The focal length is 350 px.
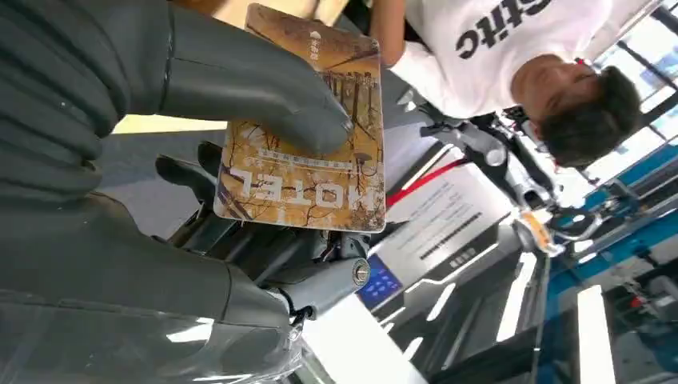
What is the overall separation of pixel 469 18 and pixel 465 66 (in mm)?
113

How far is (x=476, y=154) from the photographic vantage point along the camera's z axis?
1.827 metres

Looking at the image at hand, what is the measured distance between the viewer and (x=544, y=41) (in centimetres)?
79.6

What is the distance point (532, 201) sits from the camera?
70.65 inches

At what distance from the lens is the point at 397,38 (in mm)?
846

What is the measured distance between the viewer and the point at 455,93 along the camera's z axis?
0.944 m

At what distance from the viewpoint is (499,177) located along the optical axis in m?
1.774

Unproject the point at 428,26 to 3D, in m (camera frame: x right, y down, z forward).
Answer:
(0.232, -0.435, 0.893)

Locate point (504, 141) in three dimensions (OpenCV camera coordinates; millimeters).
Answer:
(847, -274, 1772)

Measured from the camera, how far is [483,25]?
0.831 metres

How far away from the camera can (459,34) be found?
0.859m

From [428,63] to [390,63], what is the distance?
10.2 centimetres

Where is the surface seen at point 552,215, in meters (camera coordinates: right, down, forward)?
(1.171, 0.116, 1.884)

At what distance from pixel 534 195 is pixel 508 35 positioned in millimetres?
1202

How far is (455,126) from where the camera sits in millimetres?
1743
